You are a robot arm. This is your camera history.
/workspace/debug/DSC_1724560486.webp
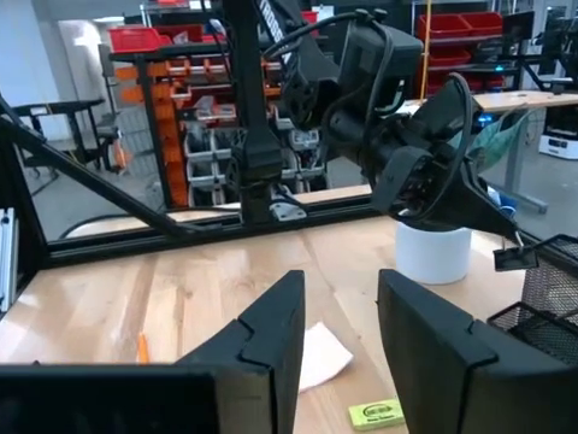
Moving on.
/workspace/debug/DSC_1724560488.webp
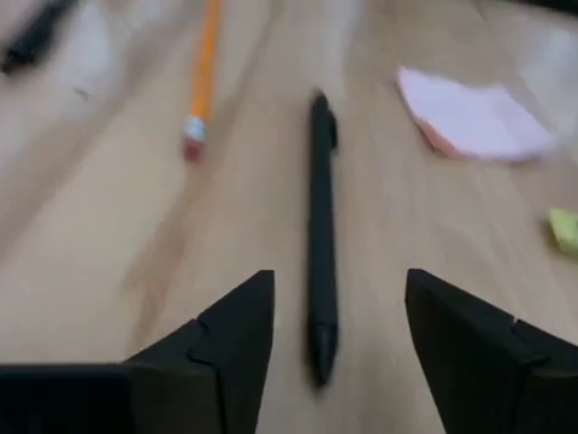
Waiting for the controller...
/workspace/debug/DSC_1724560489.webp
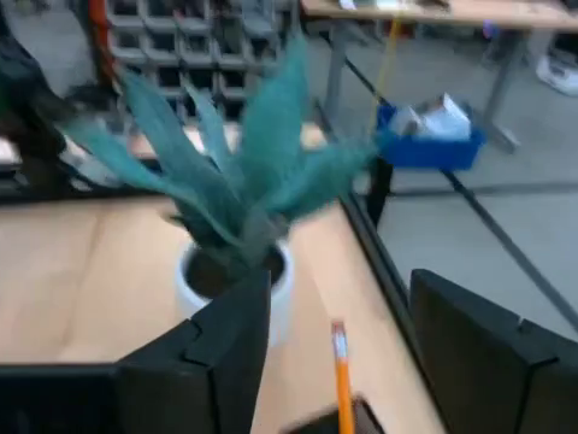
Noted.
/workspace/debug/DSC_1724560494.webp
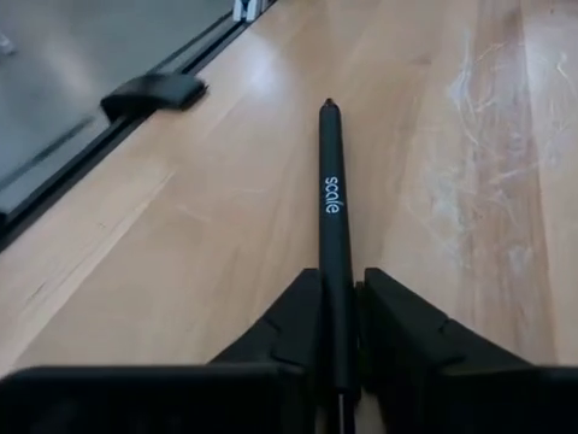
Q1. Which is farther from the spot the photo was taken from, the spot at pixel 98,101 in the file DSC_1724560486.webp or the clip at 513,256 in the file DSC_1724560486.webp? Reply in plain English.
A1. Between the clip at 513,256 in the file DSC_1724560486.webp and the spot at pixel 98,101 in the file DSC_1724560486.webp, the one that lies farther from the camera is the spot at pixel 98,101 in the file DSC_1724560486.webp.

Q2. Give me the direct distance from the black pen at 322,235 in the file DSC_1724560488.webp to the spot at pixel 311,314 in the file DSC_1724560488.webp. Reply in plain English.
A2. The real-world distance between the black pen at 322,235 in the file DSC_1724560488.webp and the spot at pixel 311,314 in the file DSC_1724560488.webp is approximately 0.1 feet.

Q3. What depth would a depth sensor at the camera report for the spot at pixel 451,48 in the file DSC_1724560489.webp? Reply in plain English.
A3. In camera coordinates, the spot at pixel 451,48 in the file DSC_1724560489.webp has a depth of 13.2 feet.

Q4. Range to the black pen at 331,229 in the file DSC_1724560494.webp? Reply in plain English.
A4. Looking through the camera, the black pen at 331,229 in the file DSC_1724560494.webp is about 0.3 feet away.

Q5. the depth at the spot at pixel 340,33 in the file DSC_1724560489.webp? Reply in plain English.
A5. The spot at pixel 340,33 in the file DSC_1724560489.webp sits 7.5 feet from the camera.

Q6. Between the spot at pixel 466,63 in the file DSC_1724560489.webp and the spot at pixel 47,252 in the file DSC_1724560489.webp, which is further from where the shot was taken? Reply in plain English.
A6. Of the spot at pixel 47,252 in the file DSC_1724560489.webp and the spot at pixel 466,63 in the file DSC_1724560489.webp, the more distant from the viewpoint is the spot at pixel 466,63 in the file DSC_1724560489.webp.

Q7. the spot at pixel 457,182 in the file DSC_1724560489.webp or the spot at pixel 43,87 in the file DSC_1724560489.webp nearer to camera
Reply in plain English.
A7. Of the spot at pixel 457,182 in the file DSC_1724560489.webp and the spot at pixel 43,87 in the file DSC_1724560489.webp, the shallower in depth is the spot at pixel 43,87 in the file DSC_1724560489.webp.

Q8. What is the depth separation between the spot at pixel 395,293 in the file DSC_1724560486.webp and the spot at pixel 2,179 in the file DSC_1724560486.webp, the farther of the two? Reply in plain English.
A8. How much farther the spot at pixel 2,179 in the file DSC_1724560486.webp is than the spot at pixel 395,293 in the file DSC_1724560486.webp from the camera: 1.6 feet.

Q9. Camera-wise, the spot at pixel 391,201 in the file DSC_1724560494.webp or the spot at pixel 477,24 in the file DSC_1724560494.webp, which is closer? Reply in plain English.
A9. Between the spot at pixel 391,201 in the file DSC_1724560494.webp and the spot at pixel 477,24 in the file DSC_1724560494.webp, the one that comes first in depth is the spot at pixel 391,201 in the file DSC_1724560494.webp.

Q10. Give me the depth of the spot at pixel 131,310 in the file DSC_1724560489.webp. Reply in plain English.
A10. The spot at pixel 131,310 in the file DSC_1724560489.webp is at a depth of 1.2 feet.

